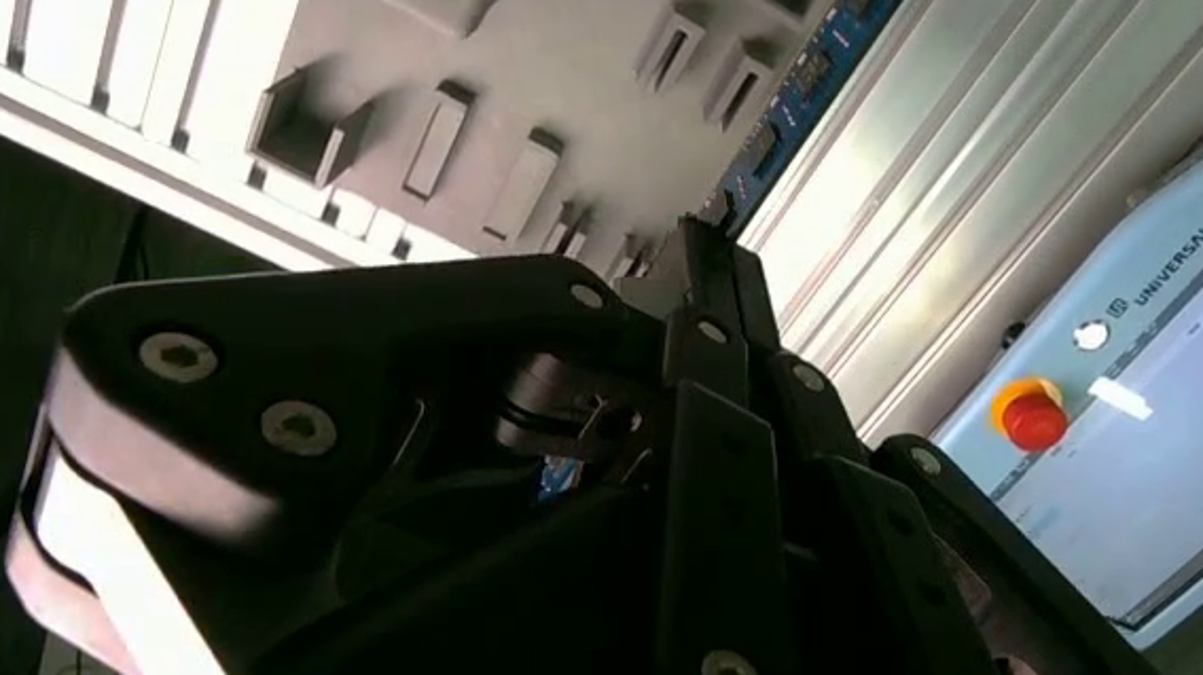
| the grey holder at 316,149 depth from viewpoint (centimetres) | 39.7 |
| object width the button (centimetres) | 2.9 |
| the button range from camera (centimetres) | 41.2 |
